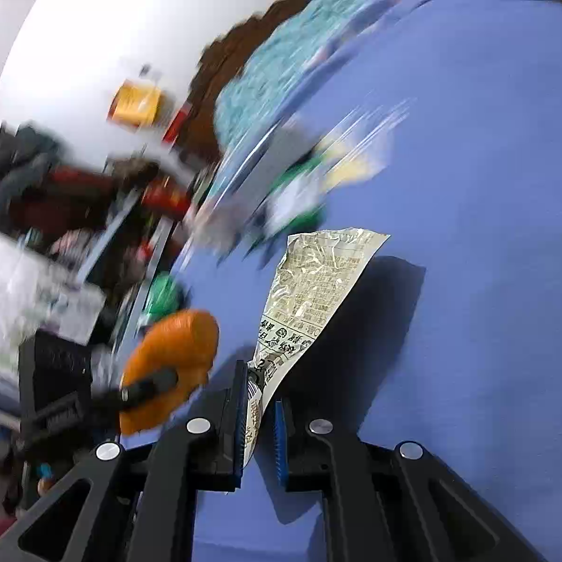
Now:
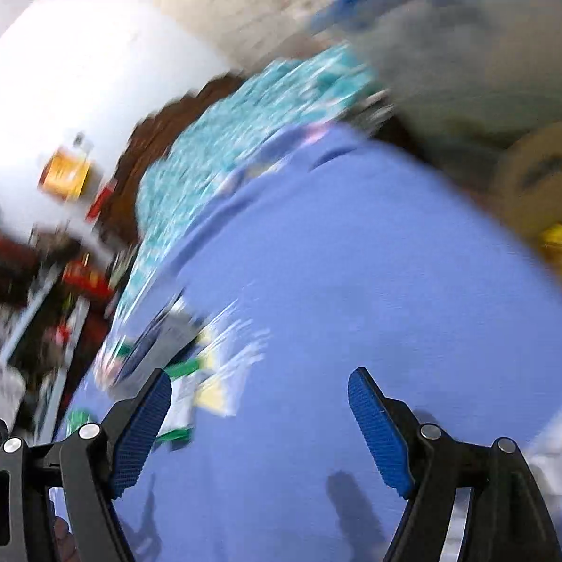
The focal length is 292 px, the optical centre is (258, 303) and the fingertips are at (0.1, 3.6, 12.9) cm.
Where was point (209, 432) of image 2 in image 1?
[349, 197]
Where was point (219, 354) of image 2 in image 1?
[348, 142]
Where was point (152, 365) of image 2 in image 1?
[263, 176]
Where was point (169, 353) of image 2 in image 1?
[282, 165]
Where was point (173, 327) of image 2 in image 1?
[286, 137]
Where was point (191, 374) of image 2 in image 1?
[313, 169]
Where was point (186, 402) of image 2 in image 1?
[312, 188]
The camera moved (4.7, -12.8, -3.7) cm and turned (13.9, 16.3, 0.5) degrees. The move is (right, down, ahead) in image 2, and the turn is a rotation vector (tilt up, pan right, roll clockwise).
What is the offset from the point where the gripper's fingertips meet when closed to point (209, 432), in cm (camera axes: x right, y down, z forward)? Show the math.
Same point in image 1: (349, 197)
Lens distortion: too large to triangulate
Estimated depth ≈ 22.5 cm
Right of the camera ≈ -4.1 cm
Down from the camera ≈ 10.9 cm
Offset = (right, down, depth) - fingertips = (-4.1, 10.9, 22.5) - (0.1, 3.6, 12.9) = (-4.2, 7.3, 9.6) cm
Is that point where the fingertips would close? no
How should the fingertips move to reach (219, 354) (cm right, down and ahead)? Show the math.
Same point in image 1: (348, 142)
Lens distortion: too large to triangulate
Estimated depth ≈ 28.2 cm
Right of the camera ≈ -3.9 cm
Down from the camera ≈ 5.1 cm
Offset = (right, down, depth) - fingertips = (-3.9, 5.1, 28.2) - (0.1, 3.6, 12.9) = (-4.0, 1.5, 15.3) cm
Is that point where the fingertips would close? no
